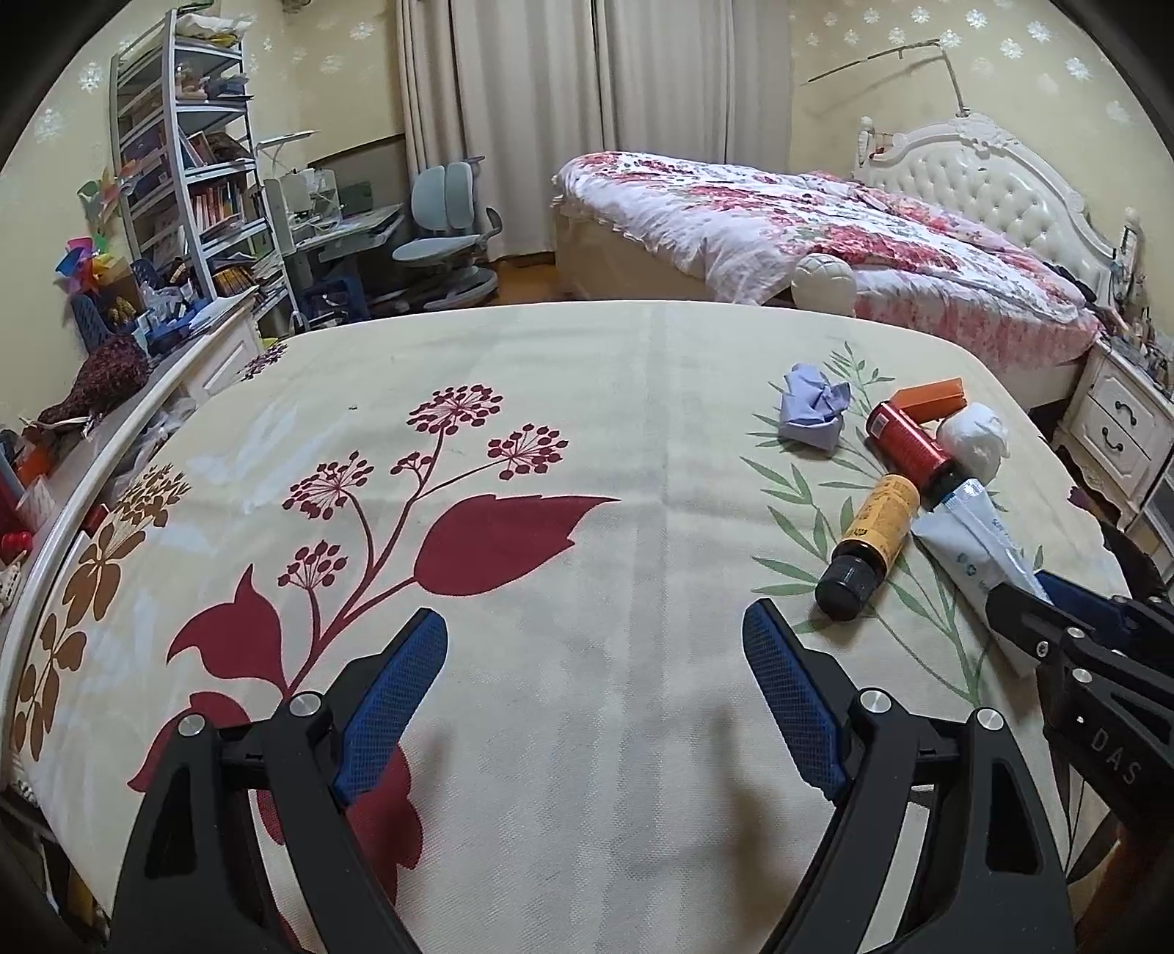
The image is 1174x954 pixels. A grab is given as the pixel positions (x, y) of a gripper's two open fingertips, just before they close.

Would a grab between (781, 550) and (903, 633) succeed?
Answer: Yes

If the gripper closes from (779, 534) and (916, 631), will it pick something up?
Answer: Yes

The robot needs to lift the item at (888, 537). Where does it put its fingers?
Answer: [[822, 524], [910, 583]]

